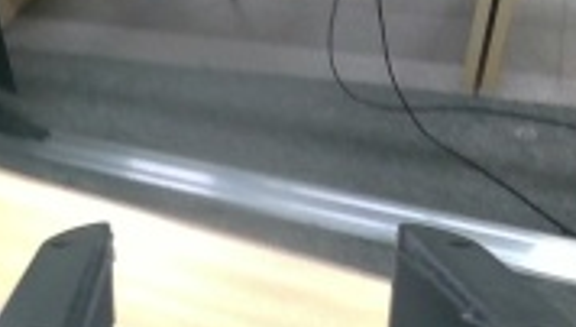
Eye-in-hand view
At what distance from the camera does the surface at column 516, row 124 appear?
145 centimetres.
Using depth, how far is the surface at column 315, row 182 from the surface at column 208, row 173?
21 centimetres.
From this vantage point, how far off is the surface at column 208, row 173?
136 centimetres.
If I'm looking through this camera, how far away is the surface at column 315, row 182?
136 centimetres.
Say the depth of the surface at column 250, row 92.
156 centimetres.
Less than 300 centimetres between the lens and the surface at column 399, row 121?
Yes.
